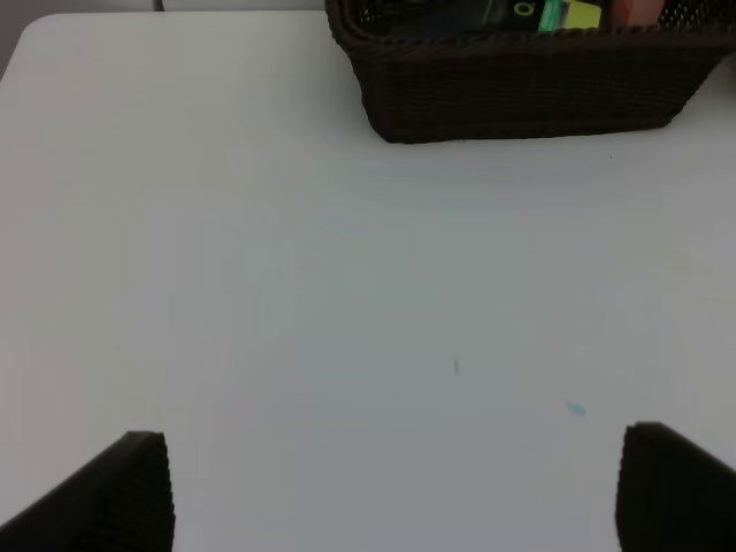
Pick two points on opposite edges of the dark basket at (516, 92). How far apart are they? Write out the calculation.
Real span ≈ 24.5 cm
Opposite edges: (354, 71), (710, 71)
Span in the image = 710 − 354 = 356 px
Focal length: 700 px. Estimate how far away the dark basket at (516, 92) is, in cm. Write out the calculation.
Depth = focal length × real span / span in the image = 700 × 24.5 / 356 = 48.2 cm
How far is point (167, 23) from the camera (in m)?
0.621
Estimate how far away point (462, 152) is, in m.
0.536
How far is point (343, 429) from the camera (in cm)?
39.9
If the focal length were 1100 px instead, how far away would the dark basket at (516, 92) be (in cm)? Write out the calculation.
Depth = focal length × real span / span in the image = 1100 × 24.5 / 356 = 75.7 cm
